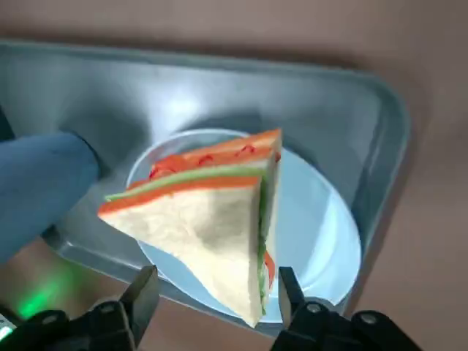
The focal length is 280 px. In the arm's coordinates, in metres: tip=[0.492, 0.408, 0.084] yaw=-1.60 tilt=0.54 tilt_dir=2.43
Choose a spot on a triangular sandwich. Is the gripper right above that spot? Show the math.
Triangular sandwich: pixel (205, 219)
Where the gripper would land: (227, 260)
Offset right in the image ≈ -0.009 m
Offset up in the image ≈ 0.032 m
Image right, in the arm's axes = (cos(yaw), sin(yaw)) = (cos(-1.60), sin(-1.60)) = (-0.029, -1.000)
Image up, in the arm's axes = (-sin(yaw), cos(yaw)) = (1.000, -0.029)
Move = offset right × image right + offset up × image up = -0.009 × (-0.029, -1.000) + 0.032 × (1.000, -0.029) = (0.032, 0.008) m
Target = tip + move = (0.492, 0.408) + (0.032, 0.008) = (0.524, 0.416) m
Distance to move = √(0.032² + 0.008²) = 0.033 m
Lined up (within 0.02 m)? 0.033 ≥ 0.02, so no
